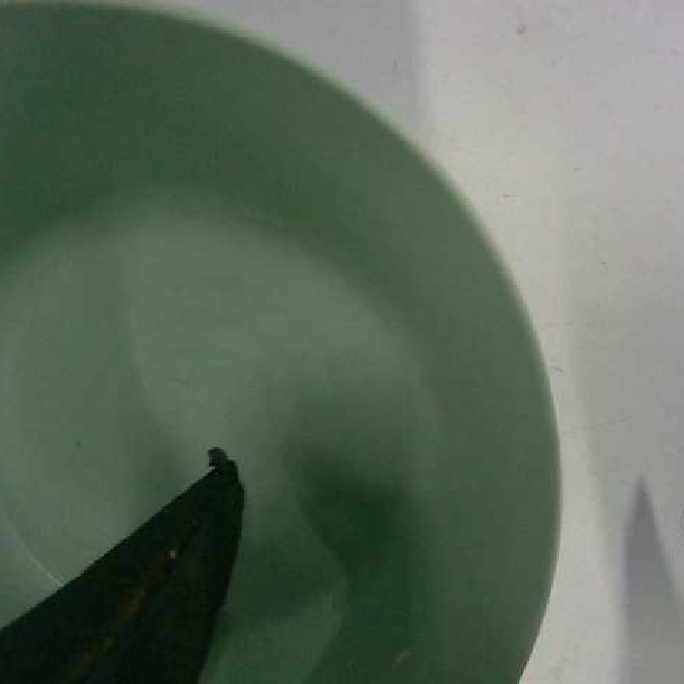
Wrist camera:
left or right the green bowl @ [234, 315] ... Left.
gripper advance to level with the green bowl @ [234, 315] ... 1 in.
